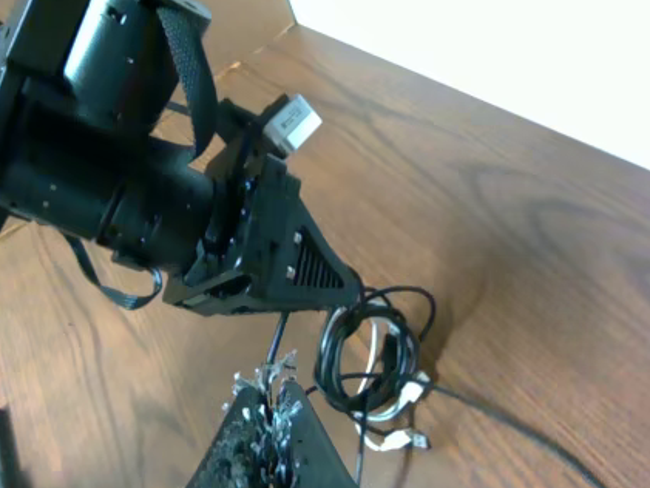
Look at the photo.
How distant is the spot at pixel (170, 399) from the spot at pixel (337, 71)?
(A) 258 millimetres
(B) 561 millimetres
B

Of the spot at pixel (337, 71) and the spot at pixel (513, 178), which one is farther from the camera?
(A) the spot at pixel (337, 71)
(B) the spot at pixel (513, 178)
A

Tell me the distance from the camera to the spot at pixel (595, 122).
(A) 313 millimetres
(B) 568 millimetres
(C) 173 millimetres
B

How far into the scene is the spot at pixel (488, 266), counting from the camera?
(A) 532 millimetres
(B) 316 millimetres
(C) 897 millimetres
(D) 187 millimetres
A

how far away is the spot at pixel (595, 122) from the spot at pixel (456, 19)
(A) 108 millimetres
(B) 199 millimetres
B

